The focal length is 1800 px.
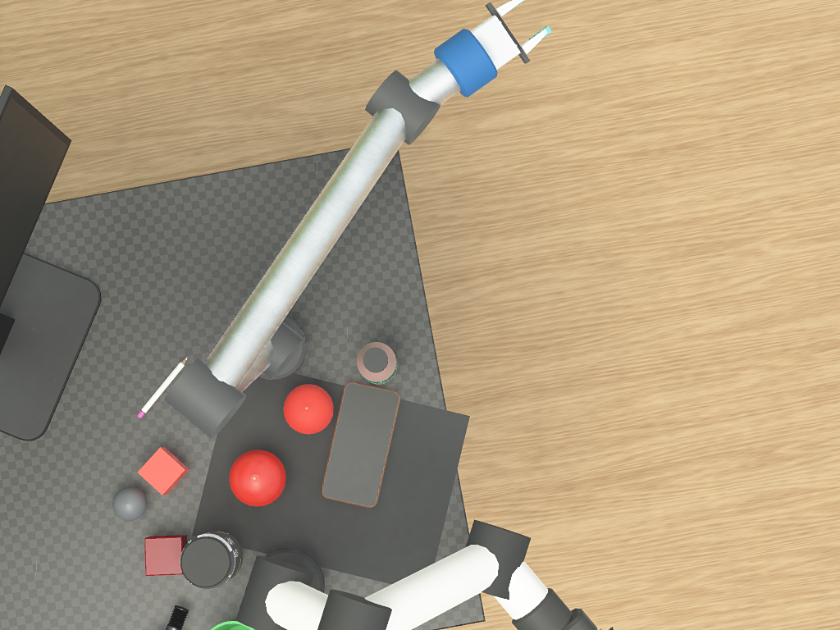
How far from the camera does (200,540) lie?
7.062ft

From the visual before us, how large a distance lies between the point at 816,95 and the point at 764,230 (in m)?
0.25

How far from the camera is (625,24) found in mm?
3105

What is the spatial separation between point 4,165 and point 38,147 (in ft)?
0.35

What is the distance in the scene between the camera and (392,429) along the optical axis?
7.464 feet

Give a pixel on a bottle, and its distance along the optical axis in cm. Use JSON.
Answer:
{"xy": [376, 362], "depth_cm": 215.6}

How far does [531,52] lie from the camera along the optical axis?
10.176 feet

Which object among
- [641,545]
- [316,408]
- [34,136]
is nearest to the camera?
[34,136]

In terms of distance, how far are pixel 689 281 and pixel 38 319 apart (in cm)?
122.6

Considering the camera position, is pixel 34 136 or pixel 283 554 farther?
pixel 283 554

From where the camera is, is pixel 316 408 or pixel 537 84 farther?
pixel 537 84

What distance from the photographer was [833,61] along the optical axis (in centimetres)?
309.9

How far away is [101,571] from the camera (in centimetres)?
227.2

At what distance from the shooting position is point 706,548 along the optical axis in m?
3.04

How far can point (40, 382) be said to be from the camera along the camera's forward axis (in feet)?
7.48

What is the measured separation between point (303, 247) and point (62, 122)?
3.712 feet

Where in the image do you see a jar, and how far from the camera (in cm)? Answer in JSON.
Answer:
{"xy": [211, 559], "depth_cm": 215.1}

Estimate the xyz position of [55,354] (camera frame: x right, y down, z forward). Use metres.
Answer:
(-0.461, 0.050, 2.283)

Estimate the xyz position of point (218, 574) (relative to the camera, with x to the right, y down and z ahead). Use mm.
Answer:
(-240, 309, 2149)
